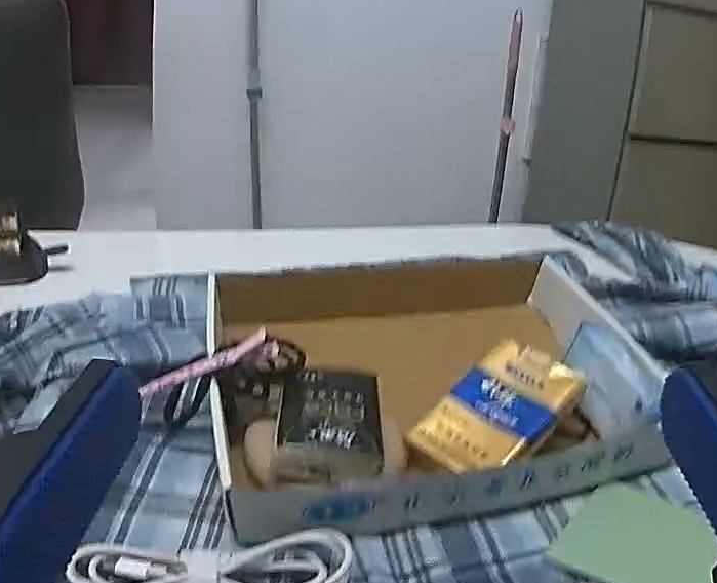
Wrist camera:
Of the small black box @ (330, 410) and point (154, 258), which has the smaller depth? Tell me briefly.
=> That would be the small black box @ (330, 410).
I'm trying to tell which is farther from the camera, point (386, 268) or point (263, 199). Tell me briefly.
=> Point (263, 199) is deeper.
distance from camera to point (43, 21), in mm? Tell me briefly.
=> 894 mm or so.
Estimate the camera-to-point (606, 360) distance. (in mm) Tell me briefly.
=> The camera is 336 mm from point (606, 360).
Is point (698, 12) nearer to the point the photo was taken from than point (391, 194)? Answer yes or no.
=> yes
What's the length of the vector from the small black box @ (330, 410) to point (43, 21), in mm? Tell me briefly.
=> Roughly 933 mm in a straight line.
